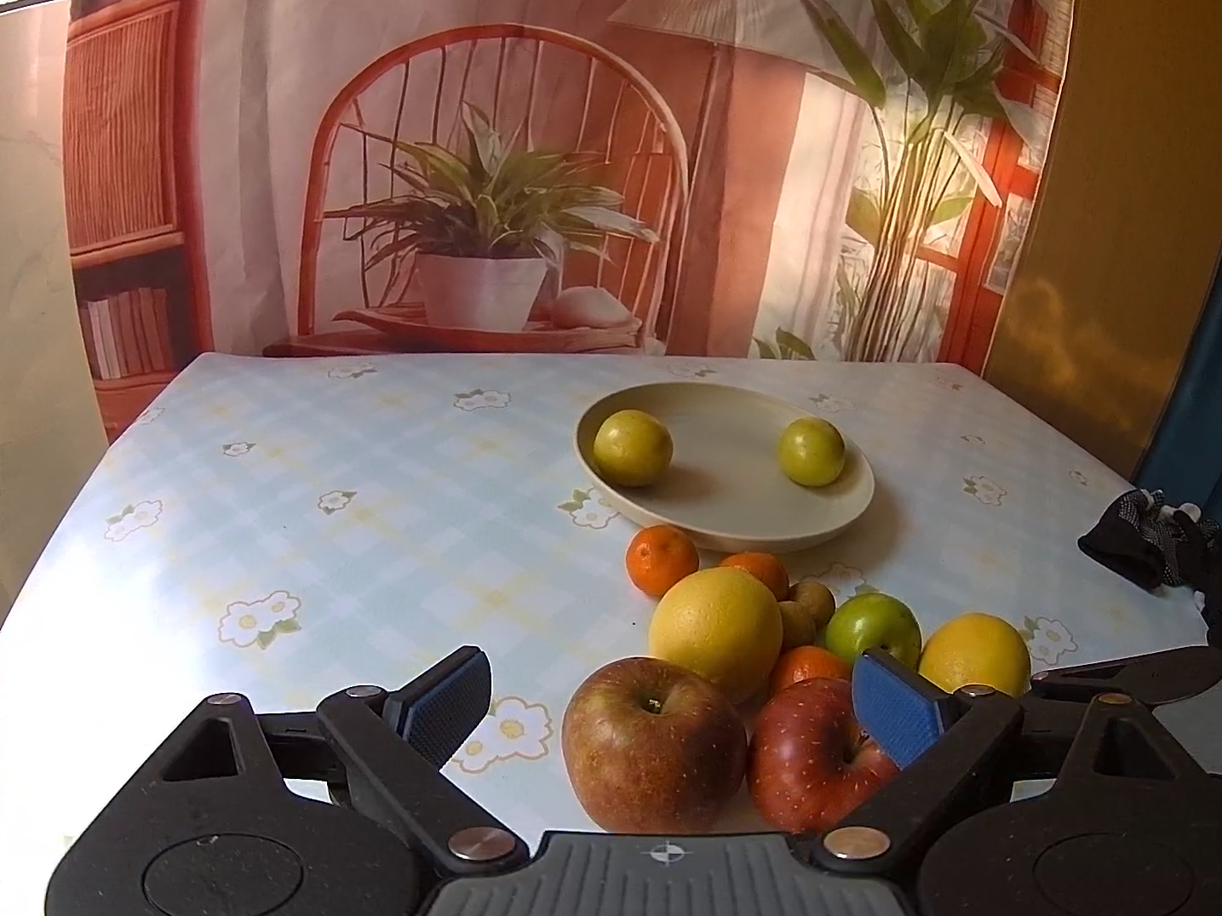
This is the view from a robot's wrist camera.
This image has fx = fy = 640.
Considering only width, is the yellow-green round fruit at (x=631, y=449) too wide to pass between fingers opened to 9.8 cm?
no
Which way across the photo must the beige plate at (x=725, y=492) be dragged so that it reaches the potted plant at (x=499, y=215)? Answer right or left.
left
Suppose the potted plant doesn't move. Would the dark red apple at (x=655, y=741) have to travel farther from the camera or closer to the camera to reach it?
farther
The potted plant is fixed in place. Closer to the camera or farther from it: which way does the yellow-green round fruit at (x=631, y=449) have to go to reach it?
farther
The dark red apple is staying where it is; to get the beige plate at (x=725, y=492) there, must it go farther from the camera or closer to it?
closer
Which way does the potted plant have to go in the picture to reach the beige plate at (x=725, y=492)? Up or down?
down
